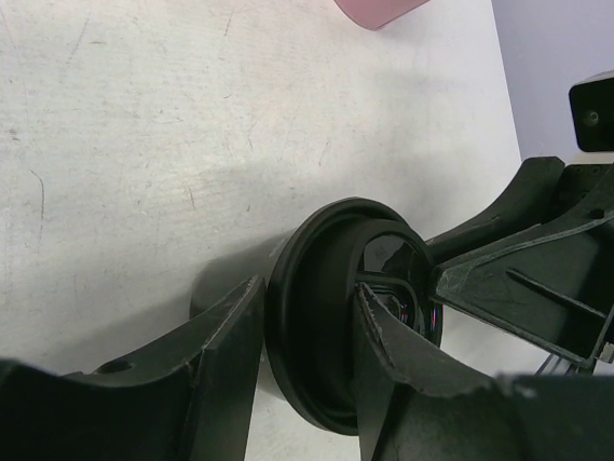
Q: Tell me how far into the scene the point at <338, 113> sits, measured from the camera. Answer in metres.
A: 0.303
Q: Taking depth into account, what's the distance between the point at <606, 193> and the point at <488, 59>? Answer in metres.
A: 0.362
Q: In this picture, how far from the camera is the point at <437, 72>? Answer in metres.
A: 0.402
